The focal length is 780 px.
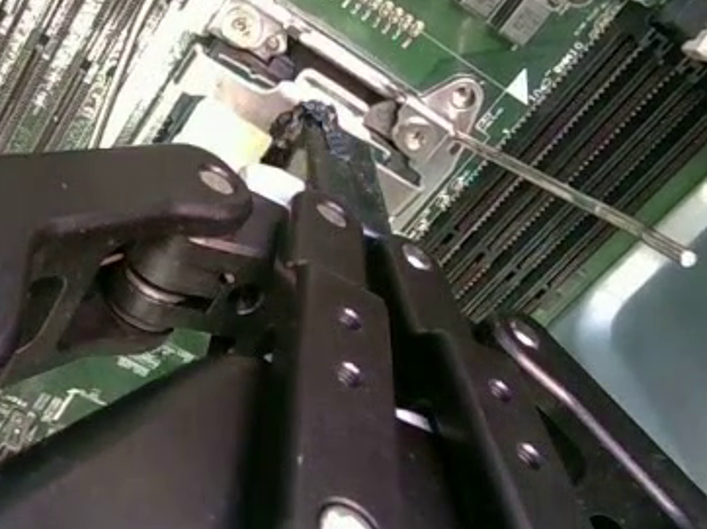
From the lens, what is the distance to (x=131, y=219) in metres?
0.097

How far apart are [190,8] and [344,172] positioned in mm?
50

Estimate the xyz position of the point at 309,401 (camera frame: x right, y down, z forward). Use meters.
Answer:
(-0.005, 0.014, 0.078)

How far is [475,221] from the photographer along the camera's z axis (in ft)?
0.643

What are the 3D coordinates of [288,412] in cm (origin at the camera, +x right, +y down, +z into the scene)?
(-0.6, 1.4, 7.6)

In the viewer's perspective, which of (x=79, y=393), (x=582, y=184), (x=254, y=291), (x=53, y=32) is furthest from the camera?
(x=79, y=393)

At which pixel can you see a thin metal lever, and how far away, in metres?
[575,198], 0.191 metres

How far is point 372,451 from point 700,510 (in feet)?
0.181

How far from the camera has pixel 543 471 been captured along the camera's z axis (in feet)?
0.294

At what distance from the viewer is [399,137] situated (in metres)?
0.177

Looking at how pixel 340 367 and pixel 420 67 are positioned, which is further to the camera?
pixel 420 67

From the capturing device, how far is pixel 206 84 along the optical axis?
0.528 feet

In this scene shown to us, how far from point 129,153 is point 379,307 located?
0.137 ft

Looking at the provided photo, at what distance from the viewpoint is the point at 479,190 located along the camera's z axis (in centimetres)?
18.9

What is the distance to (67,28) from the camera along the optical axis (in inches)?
6.27

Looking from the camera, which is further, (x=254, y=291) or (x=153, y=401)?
(x=254, y=291)

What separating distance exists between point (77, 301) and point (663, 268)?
153 mm

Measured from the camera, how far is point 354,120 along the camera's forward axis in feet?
0.571
